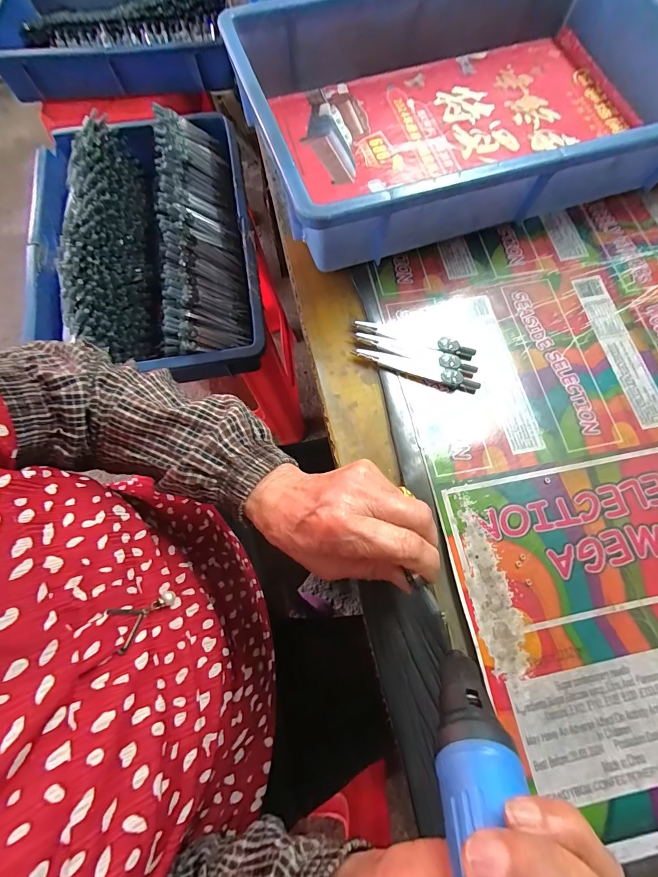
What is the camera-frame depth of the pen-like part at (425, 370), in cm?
31.7
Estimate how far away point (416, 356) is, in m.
0.32
